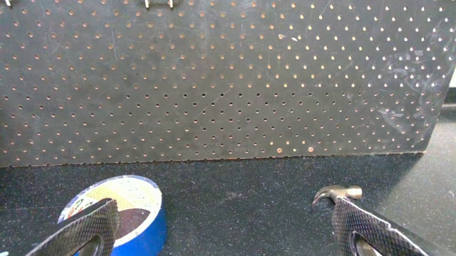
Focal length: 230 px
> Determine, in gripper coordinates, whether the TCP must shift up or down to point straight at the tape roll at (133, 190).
Down
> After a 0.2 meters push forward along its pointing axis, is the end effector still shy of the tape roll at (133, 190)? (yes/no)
No
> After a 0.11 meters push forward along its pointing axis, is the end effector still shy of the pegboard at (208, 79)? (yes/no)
Yes
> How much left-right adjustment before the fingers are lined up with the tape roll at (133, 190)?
Left: 4.3 inches
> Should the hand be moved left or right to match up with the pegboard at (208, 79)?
Left
